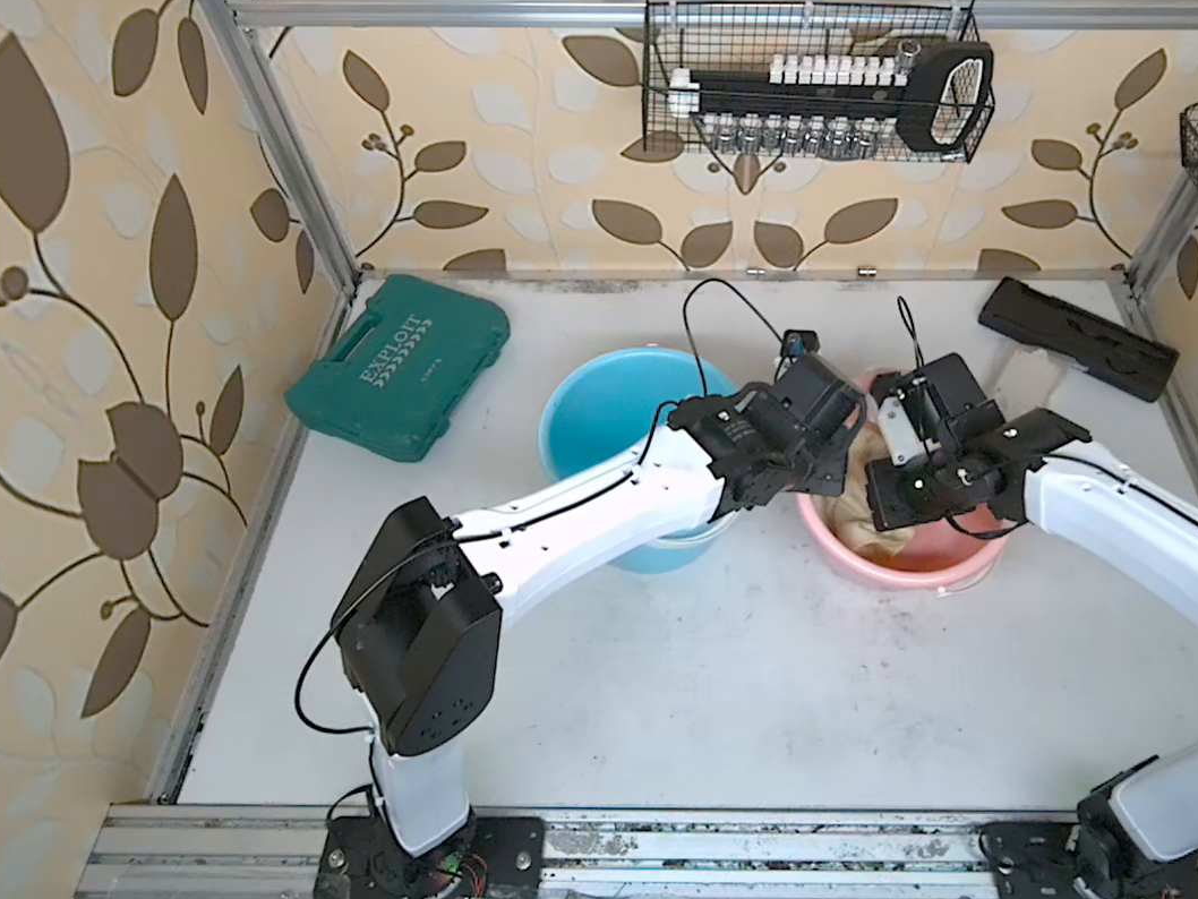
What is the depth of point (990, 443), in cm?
63.0
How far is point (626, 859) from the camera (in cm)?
76.5
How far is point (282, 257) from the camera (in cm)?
112.5
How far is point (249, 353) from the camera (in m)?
1.020
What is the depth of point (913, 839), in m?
0.770
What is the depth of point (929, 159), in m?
0.908
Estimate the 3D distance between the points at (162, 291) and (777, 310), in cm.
62.4
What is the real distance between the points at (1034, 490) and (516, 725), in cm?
55.0
